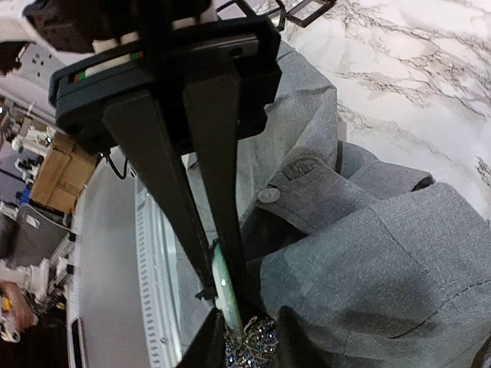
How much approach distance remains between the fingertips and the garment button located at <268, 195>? 58 millimetres or so.
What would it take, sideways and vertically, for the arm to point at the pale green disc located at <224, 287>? I'd say 9 millimetres to the left and 19 millimetres up.
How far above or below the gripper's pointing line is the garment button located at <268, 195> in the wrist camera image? Nudge it 24 millimetres up.
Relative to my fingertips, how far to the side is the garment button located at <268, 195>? Best guess: 11 millimetres to the right.
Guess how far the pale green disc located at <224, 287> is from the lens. Its depth is about 85 millimetres.
